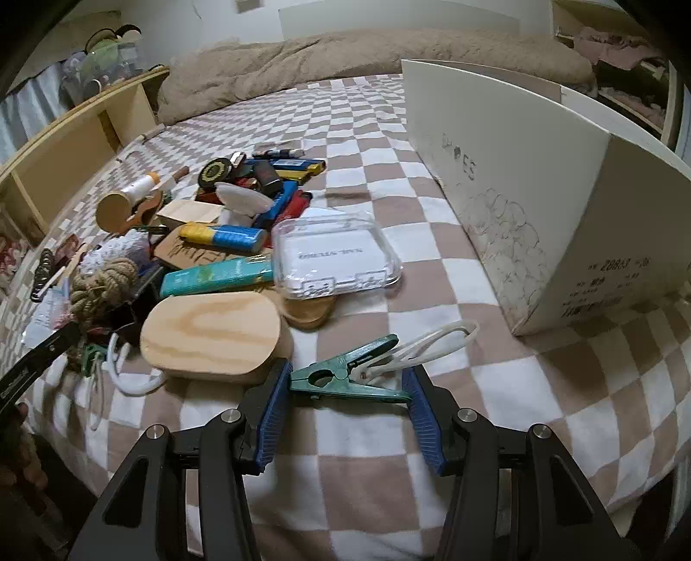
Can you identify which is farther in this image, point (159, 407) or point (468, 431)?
point (159, 407)

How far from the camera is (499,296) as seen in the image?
5.49 inches

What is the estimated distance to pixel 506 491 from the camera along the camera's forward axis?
0.077 m

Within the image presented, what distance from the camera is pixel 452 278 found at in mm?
154

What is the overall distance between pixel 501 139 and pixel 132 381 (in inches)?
10.44

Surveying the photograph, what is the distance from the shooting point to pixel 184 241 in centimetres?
18.9

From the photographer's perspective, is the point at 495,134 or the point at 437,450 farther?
the point at 495,134

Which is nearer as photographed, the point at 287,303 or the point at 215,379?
the point at 215,379

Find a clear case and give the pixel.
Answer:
[333, 259]

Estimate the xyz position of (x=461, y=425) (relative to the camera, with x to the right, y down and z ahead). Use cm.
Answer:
(3.6, 4.0, 7.1)

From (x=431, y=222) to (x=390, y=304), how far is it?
0.279 feet

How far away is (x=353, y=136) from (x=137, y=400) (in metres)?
0.381

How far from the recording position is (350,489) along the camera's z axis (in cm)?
9.0

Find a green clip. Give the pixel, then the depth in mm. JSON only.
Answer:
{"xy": [346, 376], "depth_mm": 113}

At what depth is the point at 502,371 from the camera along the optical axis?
0.109m

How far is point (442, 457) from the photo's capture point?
2.53 inches

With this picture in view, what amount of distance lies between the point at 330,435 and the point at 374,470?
25 mm

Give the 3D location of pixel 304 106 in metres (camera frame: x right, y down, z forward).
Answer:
(-0.100, -0.438, 0.493)

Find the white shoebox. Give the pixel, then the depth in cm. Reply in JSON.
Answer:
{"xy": [540, 181], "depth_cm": 8.1}

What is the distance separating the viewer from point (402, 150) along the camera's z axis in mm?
277
